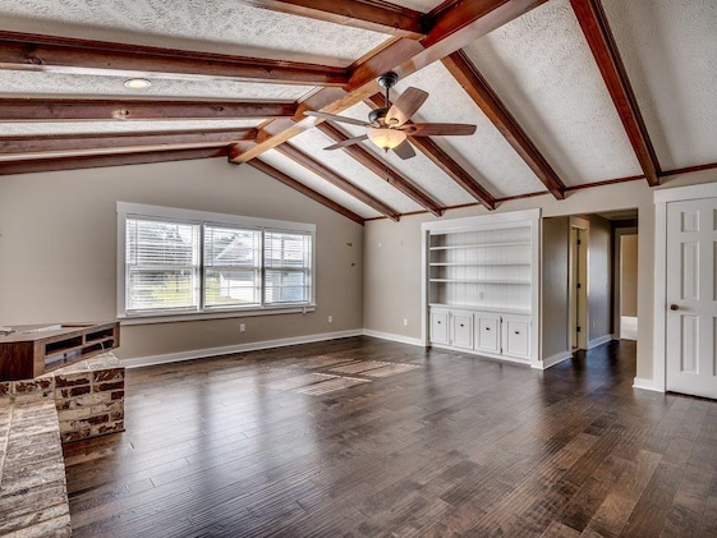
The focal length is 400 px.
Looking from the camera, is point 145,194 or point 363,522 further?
point 145,194

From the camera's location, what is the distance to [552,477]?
2549 millimetres

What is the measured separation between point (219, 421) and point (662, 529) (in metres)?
3.20

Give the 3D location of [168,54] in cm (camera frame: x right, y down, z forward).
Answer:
(-130, -147, 274)

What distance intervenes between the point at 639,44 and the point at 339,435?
375cm

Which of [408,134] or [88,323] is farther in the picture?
[88,323]

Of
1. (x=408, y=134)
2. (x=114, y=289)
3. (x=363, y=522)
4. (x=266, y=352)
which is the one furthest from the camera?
(x=266, y=352)

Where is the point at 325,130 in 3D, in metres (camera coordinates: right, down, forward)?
(-0.40, -1.70, 4.88)

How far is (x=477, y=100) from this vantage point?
3.60m

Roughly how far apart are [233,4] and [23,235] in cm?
411

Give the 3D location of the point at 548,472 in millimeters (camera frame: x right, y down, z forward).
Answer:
(1272, 1355, 2617)

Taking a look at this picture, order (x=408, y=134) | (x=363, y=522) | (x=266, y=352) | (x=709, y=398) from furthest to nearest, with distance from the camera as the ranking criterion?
(x=266, y=352), (x=709, y=398), (x=408, y=134), (x=363, y=522)

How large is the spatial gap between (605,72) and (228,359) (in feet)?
18.2

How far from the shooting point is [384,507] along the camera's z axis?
225 centimetres

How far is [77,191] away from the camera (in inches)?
198

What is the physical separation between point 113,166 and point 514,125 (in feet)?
16.3

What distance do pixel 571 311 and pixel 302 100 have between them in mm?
5273

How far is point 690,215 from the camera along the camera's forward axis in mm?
4188

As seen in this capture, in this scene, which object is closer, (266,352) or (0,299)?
(0,299)

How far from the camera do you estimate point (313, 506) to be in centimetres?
226

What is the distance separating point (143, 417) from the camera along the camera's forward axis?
362cm

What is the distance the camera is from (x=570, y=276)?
623 cm

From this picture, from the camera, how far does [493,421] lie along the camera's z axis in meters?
3.53
